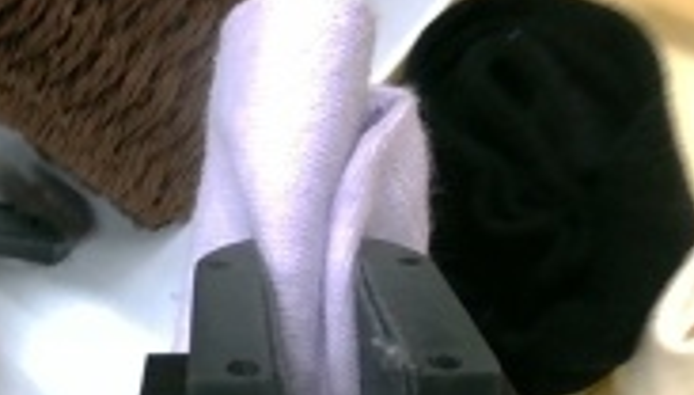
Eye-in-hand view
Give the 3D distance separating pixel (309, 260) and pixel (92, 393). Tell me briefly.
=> Estimated: 7.1 inches.
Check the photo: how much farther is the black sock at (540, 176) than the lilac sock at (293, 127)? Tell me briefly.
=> Looks like 2.5 inches.
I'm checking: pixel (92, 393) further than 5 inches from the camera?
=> yes
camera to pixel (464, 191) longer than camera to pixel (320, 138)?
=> yes
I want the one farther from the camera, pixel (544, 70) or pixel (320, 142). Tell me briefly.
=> I think pixel (544, 70).
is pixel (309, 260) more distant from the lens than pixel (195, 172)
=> no
